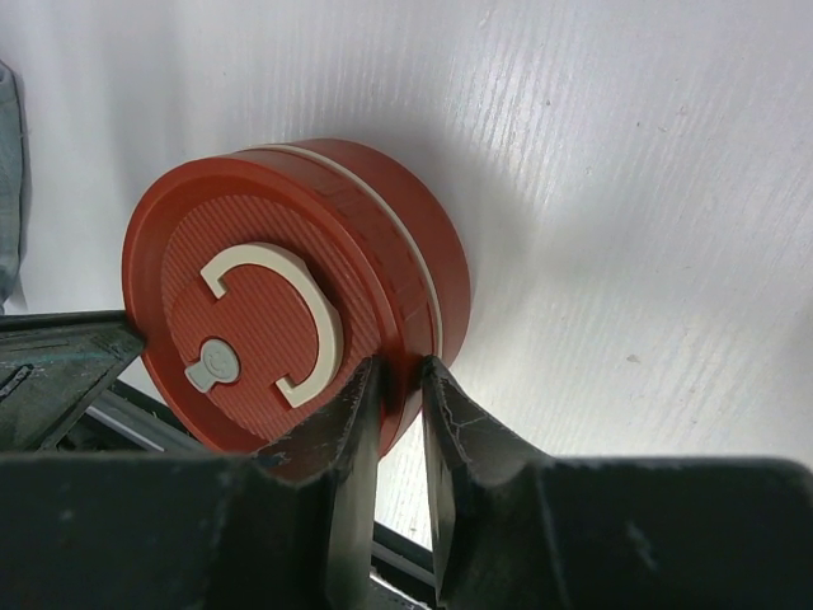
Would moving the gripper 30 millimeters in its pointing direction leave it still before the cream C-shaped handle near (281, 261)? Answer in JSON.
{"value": false}
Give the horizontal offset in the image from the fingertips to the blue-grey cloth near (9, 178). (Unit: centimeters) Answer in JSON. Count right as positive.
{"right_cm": -22.9}
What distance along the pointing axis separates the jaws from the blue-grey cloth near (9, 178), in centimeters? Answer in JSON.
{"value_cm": 15.8}
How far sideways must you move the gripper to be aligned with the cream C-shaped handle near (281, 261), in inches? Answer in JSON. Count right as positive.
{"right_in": -1.3}
